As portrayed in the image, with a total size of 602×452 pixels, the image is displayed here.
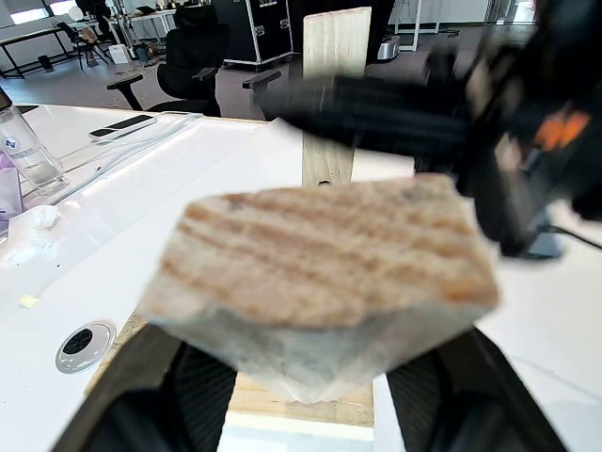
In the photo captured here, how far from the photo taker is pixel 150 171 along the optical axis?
1.569ft

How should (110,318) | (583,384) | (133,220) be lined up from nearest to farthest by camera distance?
1. (583,384)
2. (110,318)
3. (133,220)

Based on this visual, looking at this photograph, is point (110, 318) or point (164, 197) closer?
point (110, 318)

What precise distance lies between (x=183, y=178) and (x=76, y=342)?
275 mm

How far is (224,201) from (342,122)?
5.9cm

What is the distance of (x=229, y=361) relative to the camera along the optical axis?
6.3 centimetres

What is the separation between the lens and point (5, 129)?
47.8cm

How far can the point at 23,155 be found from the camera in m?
0.515

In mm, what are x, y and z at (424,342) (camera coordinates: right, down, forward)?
(24, 19, 57)

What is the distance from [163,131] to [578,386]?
0.712 metres

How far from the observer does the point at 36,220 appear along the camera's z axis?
407 mm

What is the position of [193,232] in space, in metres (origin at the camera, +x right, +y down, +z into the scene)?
(-0.025, -0.003, 0.063)

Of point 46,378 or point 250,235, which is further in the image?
point 46,378

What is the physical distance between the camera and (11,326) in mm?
283

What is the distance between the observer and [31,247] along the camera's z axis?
0.369 m

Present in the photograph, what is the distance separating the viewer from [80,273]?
1.077 feet

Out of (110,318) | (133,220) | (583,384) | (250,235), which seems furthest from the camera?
(133,220)

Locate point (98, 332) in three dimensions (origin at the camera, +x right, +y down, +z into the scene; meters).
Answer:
(-0.198, 0.082, 0.271)

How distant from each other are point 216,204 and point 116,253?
351 mm

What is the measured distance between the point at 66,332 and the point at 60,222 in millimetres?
206

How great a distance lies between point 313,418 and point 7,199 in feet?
1.822

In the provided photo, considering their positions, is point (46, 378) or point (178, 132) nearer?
point (46, 378)

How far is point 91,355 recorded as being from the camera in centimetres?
25.6
